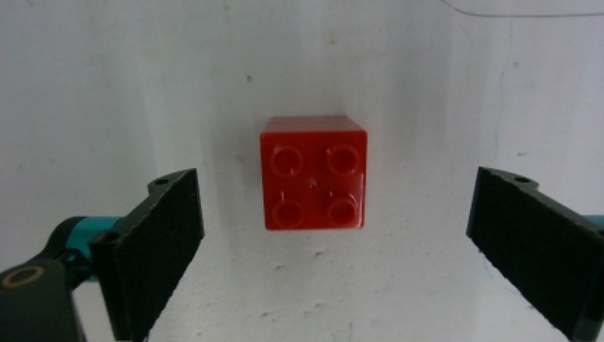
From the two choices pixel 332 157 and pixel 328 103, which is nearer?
pixel 332 157

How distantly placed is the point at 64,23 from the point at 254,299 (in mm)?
136

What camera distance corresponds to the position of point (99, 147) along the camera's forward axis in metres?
0.125

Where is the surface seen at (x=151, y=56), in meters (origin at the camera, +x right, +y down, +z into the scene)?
(-0.056, -0.043, 0.116)

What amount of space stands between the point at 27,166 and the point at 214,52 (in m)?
0.091

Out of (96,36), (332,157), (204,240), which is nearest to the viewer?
(332,157)

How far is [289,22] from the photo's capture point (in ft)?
0.374

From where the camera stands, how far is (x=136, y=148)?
4.94 inches

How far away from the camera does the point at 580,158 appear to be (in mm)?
129

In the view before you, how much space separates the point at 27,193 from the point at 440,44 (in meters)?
0.178

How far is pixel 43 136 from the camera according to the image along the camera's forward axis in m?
0.124

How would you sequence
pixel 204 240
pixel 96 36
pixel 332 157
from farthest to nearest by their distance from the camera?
pixel 204 240
pixel 96 36
pixel 332 157

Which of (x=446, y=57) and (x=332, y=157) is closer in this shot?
(x=332, y=157)

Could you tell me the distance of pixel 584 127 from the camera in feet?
0.413

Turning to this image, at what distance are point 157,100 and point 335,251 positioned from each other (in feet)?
0.320

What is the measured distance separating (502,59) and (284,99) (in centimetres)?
8.6

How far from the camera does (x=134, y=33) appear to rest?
0.114m

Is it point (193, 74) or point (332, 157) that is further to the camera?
point (193, 74)

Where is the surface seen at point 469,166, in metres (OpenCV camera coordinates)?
(0.071, -0.002, 0.130)

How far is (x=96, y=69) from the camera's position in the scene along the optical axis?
117 mm

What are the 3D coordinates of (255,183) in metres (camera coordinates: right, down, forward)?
(-0.019, 0.005, 0.130)

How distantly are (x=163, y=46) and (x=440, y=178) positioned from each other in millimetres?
123

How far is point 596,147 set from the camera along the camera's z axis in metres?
0.128
